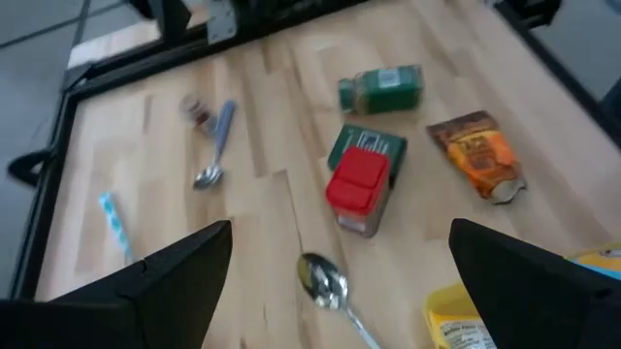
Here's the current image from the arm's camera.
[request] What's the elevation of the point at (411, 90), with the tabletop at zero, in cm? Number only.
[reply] 3.9
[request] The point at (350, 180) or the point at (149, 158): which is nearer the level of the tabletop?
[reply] point at (149, 158)
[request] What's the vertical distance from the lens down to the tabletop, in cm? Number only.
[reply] 34.7
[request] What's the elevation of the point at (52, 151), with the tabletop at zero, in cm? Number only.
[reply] 2.1
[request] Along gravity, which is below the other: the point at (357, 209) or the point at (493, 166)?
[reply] point at (493, 166)
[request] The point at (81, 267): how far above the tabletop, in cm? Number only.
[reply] 0.0
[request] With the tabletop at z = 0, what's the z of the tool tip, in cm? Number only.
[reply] 24.2
